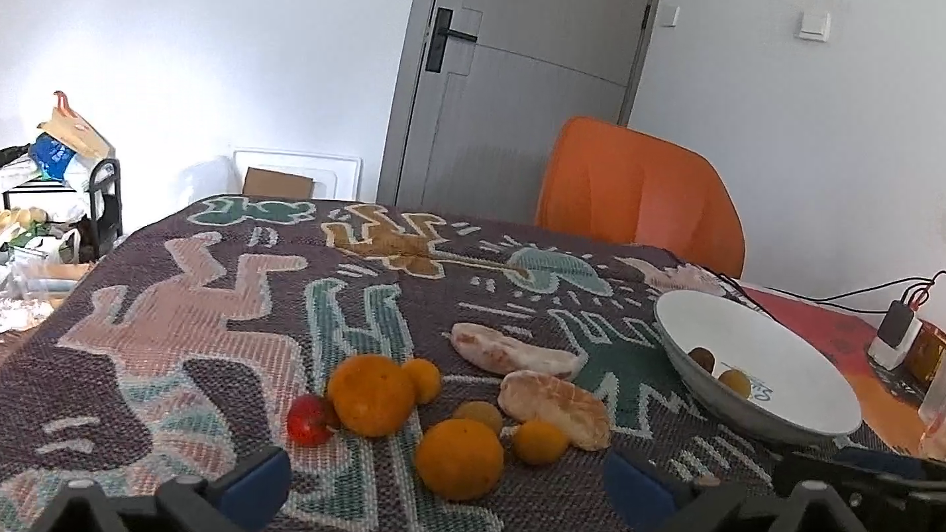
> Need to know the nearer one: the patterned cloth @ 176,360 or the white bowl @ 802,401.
The patterned cloth.
